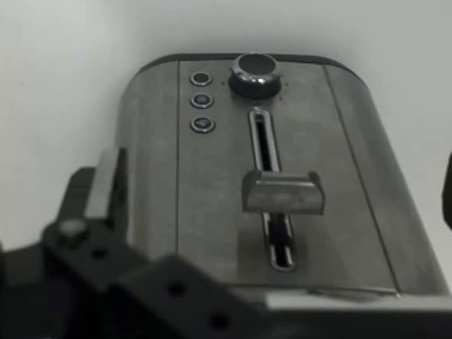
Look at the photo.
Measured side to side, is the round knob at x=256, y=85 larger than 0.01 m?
Yes.

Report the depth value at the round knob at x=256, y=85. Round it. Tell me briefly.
Seen from the camera, the round knob at x=256, y=85 lies at a depth of 28 cm.

